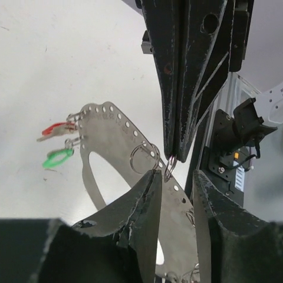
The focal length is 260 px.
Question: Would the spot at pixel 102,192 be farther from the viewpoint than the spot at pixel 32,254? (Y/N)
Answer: Y

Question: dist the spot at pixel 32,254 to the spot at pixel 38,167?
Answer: Around 385 mm

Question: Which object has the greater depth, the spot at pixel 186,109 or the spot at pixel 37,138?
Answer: The spot at pixel 37,138

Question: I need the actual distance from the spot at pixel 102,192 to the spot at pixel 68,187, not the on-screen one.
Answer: Around 51 mm

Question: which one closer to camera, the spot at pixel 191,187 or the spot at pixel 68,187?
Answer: The spot at pixel 68,187

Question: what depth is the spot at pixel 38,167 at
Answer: Around 394 mm

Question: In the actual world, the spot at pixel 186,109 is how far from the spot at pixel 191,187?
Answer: Around 390 mm

